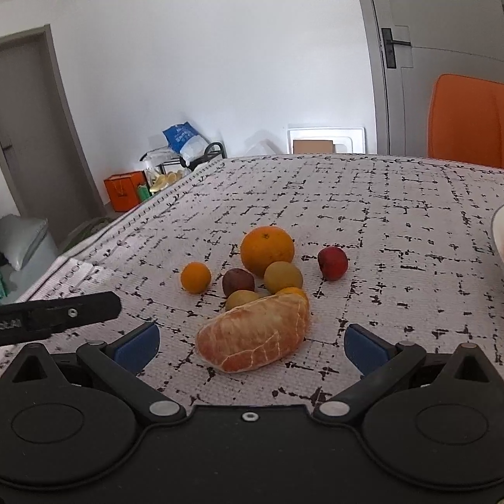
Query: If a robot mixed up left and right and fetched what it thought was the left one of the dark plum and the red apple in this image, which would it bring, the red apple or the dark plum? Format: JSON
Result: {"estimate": "the red apple"}
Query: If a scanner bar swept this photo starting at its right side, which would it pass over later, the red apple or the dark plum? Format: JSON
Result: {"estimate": "the dark plum"}
